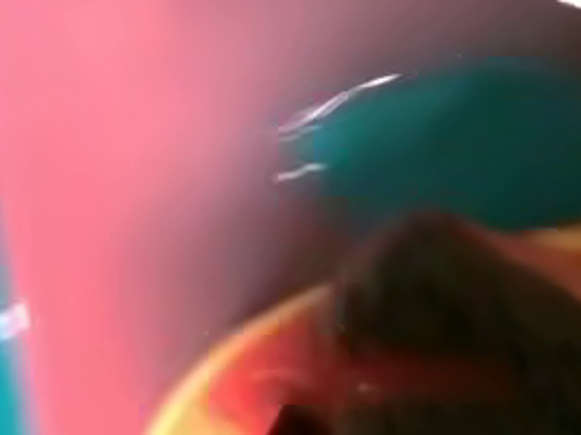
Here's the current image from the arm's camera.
Does the camera see the surface at (527,368) at a greater distance than the surface at (138,112)? Nope.
camera to the surface at (484,31) longer than camera to the surface at (294,177)? Nope.
How far does the camera sit from the surface at (140,314)? It's 12.4 cm away.
